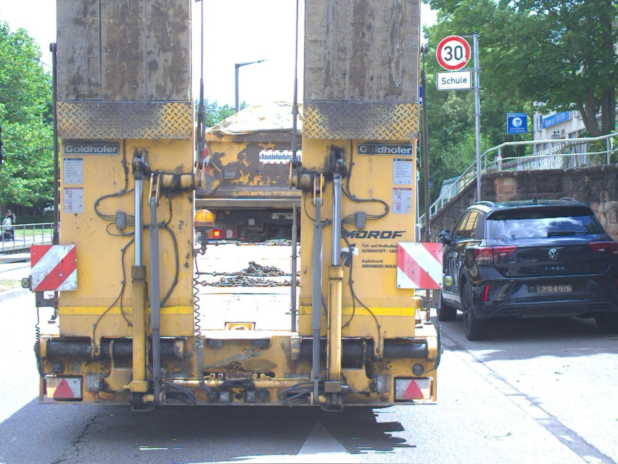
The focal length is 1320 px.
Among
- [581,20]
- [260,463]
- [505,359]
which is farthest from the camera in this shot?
[581,20]

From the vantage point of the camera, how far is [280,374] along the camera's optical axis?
8554 mm

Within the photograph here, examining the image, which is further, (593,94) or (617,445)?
(593,94)

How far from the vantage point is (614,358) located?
516 inches

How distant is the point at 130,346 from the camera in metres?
8.36

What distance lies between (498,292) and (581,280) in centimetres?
90

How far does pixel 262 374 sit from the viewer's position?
8558 mm

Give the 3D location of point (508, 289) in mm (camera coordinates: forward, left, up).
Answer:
(14382, -2160, -615)

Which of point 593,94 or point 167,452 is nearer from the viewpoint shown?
point 167,452

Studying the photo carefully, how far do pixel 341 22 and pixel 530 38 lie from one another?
17.3m

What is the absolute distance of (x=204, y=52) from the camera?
8045 millimetres

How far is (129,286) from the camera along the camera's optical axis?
827 cm

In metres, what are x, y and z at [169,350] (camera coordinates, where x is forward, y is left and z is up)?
(8.26, 0.87, -0.74)

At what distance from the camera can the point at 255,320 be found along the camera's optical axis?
349 inches

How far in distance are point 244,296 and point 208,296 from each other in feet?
0.91

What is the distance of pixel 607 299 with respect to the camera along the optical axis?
567 inches

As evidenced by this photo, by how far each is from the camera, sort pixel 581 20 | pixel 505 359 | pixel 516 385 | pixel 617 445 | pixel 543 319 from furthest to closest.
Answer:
pixel 581 20 > pixel 543 319 > pixel 505 359 > pixel 516 385 > pixel 617 445

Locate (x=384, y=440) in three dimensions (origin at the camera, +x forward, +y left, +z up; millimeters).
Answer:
(8801, -501, -1373)

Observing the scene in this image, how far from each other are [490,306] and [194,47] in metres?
7.03

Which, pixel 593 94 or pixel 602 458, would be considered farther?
pixel 593 94

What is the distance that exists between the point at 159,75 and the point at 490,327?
761cm

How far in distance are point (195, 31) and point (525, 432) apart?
11.6 ft

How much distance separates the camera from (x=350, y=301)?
8.14 metres
